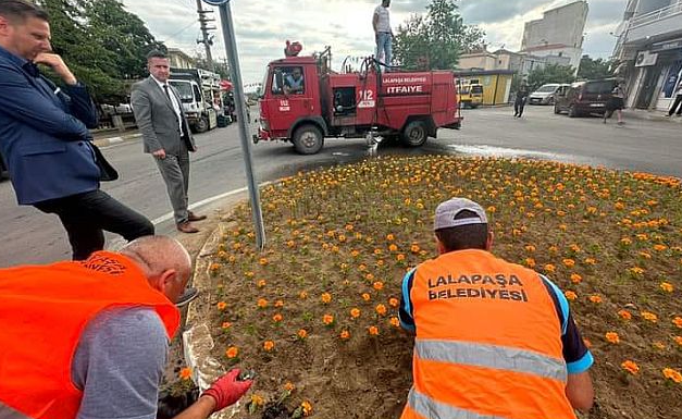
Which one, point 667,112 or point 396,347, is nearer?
point 396,347

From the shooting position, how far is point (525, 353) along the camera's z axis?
1.05 meters

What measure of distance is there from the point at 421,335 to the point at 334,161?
23.7 ft

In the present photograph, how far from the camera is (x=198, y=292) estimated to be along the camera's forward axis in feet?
9.20

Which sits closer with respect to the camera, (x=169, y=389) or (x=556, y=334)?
(x=556, y=334)

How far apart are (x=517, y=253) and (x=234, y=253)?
9.08 ft

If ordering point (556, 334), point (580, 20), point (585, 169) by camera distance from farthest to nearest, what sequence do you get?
point (580, 20) > point (585, 169) > point (556, 334)

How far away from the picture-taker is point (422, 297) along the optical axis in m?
1.29

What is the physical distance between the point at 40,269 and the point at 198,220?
152 inches

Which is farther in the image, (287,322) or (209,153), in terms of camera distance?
(209,153)

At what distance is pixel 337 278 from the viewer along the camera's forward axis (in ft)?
9.23

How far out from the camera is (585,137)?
10155 millimetres

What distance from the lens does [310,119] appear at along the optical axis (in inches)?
352

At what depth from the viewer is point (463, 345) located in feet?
3.57

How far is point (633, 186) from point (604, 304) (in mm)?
3186

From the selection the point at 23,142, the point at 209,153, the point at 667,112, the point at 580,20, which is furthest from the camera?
the point at 580,20

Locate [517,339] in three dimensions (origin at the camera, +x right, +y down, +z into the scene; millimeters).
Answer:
(585, 429, 1067)

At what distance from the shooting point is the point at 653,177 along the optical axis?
4.95 m

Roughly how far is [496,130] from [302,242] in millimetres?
11948

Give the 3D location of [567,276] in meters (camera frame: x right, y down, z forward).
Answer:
(1.86, 0.55, 2.63)

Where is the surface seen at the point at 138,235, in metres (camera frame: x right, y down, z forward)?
(-1.59, 0.20, 2.57)

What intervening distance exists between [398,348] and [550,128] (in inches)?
533

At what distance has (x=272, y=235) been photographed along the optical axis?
144 inches
